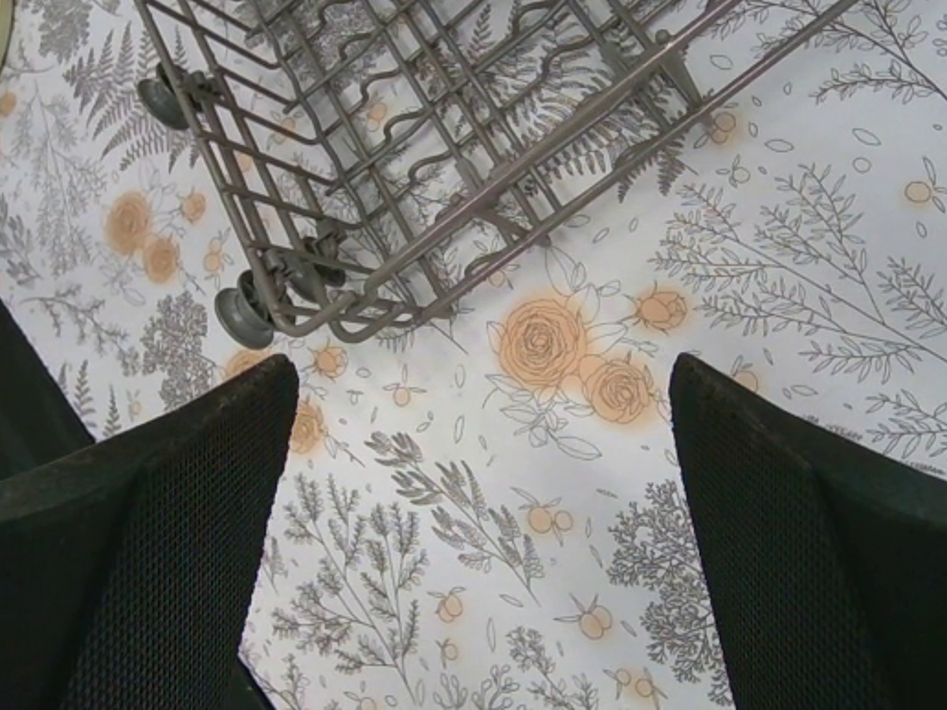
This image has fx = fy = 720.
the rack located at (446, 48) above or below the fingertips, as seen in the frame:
above
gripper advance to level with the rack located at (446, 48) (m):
0.244
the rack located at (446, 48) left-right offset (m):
0.020 left
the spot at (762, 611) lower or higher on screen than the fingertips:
lower
